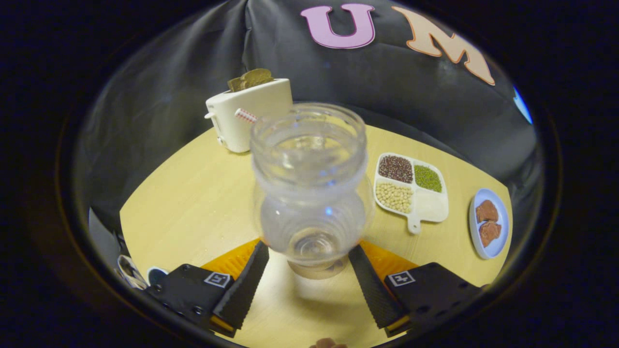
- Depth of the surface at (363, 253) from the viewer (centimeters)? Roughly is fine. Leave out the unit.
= 11
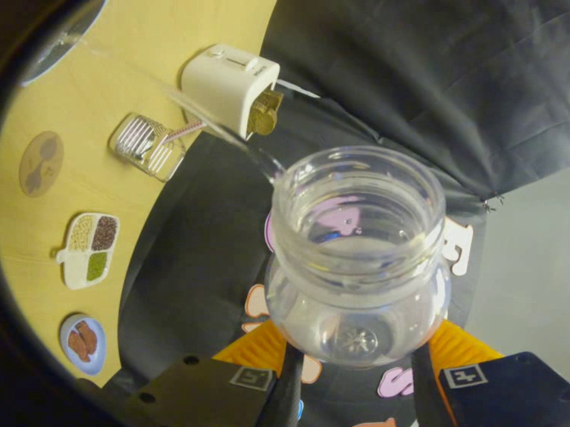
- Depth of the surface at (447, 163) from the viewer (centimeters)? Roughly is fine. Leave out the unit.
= 91
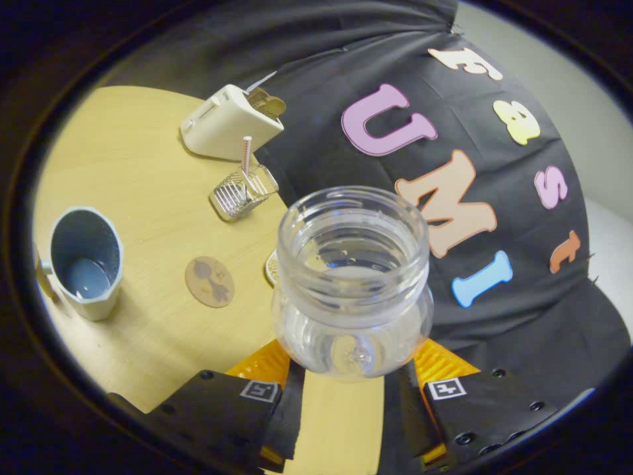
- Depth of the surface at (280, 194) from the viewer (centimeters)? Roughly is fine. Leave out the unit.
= 78
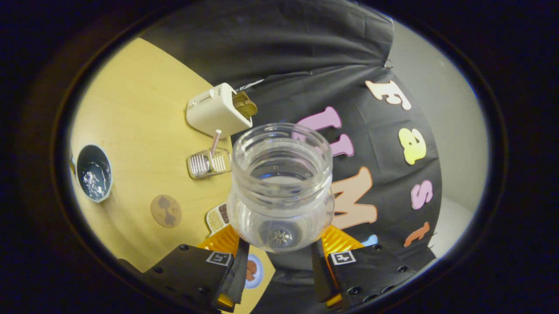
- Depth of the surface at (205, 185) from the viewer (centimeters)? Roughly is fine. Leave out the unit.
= 38
